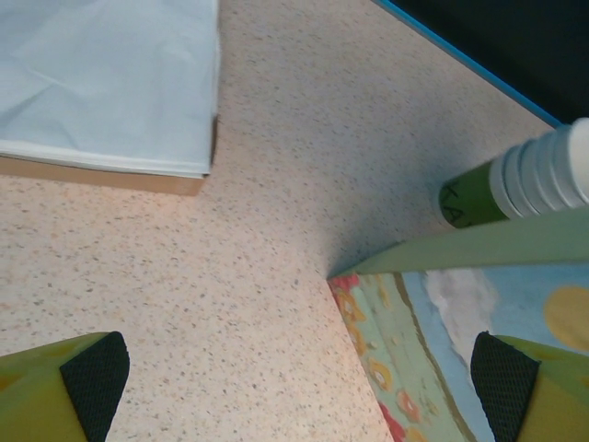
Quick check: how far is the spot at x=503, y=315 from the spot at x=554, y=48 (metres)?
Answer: I'd say 0.532 m.
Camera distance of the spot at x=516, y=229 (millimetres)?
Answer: The spot at x=516, y=229 sits about 253 mm away.
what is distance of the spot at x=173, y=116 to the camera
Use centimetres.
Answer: About 28.6 cm from the camera.
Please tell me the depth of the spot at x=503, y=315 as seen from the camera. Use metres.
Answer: It's about 0.198 m away.
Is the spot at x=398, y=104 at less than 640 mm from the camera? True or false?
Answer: True
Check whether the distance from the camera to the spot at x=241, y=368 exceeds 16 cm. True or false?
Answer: True
